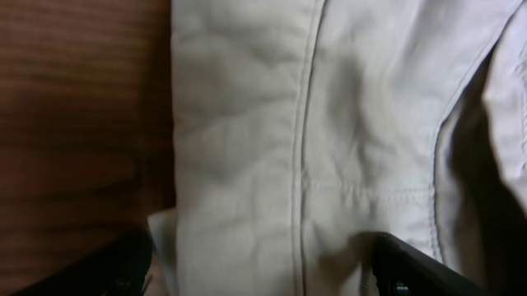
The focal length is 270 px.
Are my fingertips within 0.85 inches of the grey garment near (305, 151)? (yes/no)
no
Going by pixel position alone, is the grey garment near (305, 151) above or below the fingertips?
above
